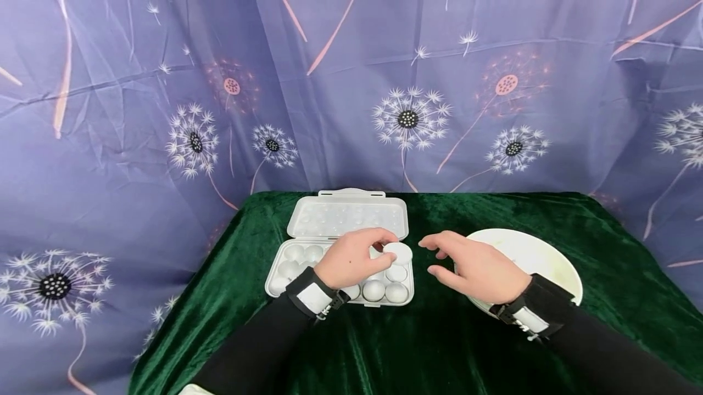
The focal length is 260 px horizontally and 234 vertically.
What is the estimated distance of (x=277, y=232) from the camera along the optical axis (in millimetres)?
698

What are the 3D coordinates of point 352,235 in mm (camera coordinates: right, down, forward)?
(6, 66, 405)

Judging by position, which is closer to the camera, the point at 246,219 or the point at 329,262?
the point at 329,262

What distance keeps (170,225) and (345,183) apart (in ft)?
1.476

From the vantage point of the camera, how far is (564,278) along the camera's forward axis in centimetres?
45.4

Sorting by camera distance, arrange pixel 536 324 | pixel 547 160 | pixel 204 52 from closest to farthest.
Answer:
pixel 536 324 → pixel 204 52 → pixel 547 160

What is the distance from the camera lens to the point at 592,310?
48.3 cm

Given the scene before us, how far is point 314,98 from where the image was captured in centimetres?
58.2

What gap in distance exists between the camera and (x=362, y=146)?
2.205 feet

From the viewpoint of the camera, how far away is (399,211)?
2.271 ft

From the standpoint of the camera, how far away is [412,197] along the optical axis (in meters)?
0.773

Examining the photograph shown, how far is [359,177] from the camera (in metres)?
0.753

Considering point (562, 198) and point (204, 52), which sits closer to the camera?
point (204, 52)

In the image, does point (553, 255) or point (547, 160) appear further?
point (547, 160)

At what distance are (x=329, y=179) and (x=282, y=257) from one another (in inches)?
11.41

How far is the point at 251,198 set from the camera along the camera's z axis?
2.697 ft

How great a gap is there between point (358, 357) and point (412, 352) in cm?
9.2

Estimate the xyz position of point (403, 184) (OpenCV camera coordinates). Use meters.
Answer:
(0.159, -0.041, 0.757)

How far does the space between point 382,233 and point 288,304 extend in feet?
0.582

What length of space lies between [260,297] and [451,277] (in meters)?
0.404

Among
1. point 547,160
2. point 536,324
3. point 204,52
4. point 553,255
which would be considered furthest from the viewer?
point 547,160

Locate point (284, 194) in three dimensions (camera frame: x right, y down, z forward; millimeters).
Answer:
(-203, -8, 836)

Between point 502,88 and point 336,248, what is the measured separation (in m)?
0.488
